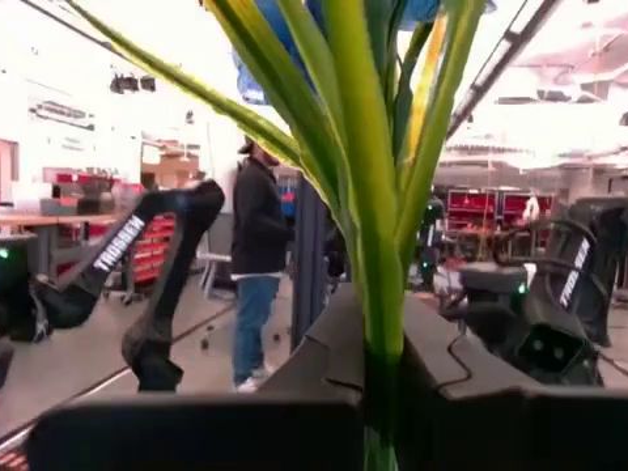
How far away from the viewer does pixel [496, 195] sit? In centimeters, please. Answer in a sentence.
Pixel [496, 195] sits 483.6 cm from the camera.
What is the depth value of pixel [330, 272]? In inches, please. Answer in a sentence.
From where the picture was taken, pixel [330, 272] is about 23.4 in away.
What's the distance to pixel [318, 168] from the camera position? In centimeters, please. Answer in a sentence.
The camera sees pixel [318, 168] at a depth of 8.5 cm.
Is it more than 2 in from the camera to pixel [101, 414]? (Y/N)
N
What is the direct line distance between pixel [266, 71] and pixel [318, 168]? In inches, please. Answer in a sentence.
The segment joining pixel [266, 71] and pixel [318, 168] has a length of 0.8 in.
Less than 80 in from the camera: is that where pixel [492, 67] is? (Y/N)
N
